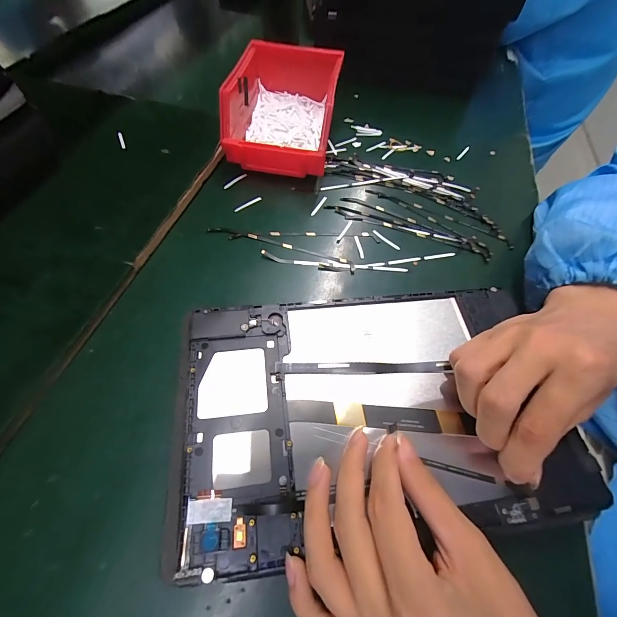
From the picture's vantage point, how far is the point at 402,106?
0.453 meters

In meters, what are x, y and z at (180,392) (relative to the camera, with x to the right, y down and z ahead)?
(-0.080, 0.052, 0.189)

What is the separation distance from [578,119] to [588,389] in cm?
82.5

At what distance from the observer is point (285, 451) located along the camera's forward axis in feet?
0.568

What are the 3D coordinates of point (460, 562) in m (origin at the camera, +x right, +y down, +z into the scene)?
(0.068, 0.114, 0.136)

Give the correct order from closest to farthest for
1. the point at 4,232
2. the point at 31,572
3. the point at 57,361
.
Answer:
1. the point at 31,572
2. the point at 57,361
3. the point at 4,232

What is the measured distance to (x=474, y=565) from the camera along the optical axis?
0.445 feet

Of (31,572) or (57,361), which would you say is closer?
(31,572)

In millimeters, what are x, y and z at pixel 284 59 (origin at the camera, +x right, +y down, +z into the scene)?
(-27, -282, 344)

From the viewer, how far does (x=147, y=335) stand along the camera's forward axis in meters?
0.229

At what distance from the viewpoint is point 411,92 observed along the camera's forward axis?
1.437 feet

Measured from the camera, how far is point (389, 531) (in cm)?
13.1

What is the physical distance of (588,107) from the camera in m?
0.650

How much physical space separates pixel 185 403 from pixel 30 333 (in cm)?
13.0

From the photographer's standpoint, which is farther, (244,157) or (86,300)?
(244,157)

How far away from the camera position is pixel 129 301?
24.0 cm

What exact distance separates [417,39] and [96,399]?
55.2 centimetres

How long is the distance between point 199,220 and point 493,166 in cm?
35.1

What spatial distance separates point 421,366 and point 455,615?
0.401ft

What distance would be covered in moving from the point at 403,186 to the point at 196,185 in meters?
0.219

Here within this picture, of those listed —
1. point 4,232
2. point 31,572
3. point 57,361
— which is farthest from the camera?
point 4,232

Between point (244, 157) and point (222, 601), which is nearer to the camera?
point (222, 601)

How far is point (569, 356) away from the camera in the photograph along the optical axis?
151 mm
